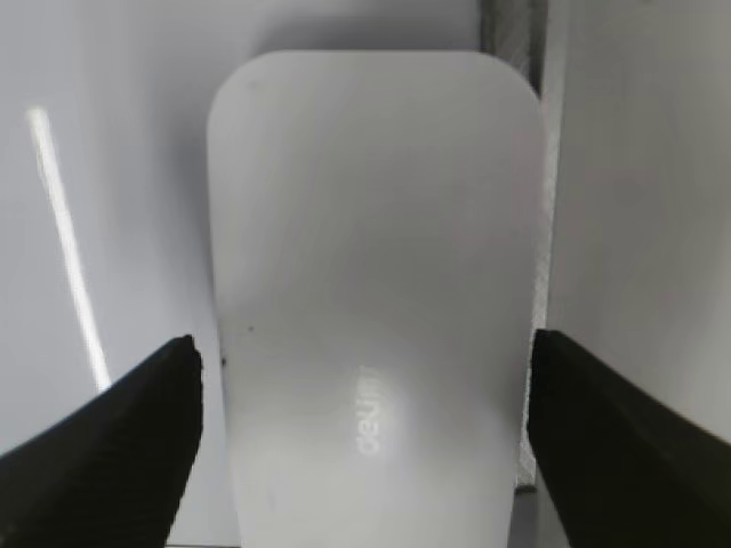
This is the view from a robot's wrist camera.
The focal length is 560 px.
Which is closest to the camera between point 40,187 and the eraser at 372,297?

It looks like the eraser at 372,297 is nearer.

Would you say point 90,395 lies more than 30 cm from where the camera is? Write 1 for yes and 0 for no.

0

